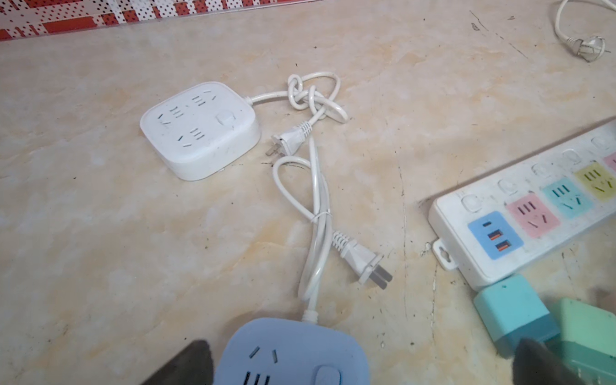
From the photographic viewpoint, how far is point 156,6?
563mm

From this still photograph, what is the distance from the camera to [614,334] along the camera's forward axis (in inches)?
7.33

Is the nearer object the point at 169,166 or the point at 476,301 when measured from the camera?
the point at 476,301

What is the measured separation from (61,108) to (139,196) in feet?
0.59

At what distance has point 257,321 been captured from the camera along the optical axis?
0.22 m

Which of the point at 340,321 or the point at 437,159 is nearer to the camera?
the point at 340,321

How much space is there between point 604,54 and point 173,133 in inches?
23.68

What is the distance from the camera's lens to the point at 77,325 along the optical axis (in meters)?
0.27

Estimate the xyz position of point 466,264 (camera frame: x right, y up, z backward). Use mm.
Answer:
(128, -54, -234)

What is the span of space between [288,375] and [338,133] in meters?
0.23

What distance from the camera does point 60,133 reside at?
396 mm

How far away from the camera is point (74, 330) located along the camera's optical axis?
26.9 cm

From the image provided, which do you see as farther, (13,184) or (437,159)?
(13,184)

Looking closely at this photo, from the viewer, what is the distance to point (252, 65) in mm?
442

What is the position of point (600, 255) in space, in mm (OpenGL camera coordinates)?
(265, -55, -241)

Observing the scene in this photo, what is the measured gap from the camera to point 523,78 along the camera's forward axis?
381 millimetres

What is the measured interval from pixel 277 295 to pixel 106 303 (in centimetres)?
13.3

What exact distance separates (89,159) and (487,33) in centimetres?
55.4

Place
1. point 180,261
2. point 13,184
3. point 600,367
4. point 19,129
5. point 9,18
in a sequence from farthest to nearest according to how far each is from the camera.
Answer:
point 9,18
point 19,129
point 13,184
point 180,261
point 600,367

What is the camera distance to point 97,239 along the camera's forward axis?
312mm

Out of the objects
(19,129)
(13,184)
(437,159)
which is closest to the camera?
(437,159)

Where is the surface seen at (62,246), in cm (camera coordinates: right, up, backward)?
(-20.9, -4.4, -31.2)

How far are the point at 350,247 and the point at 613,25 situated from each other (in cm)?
59.7
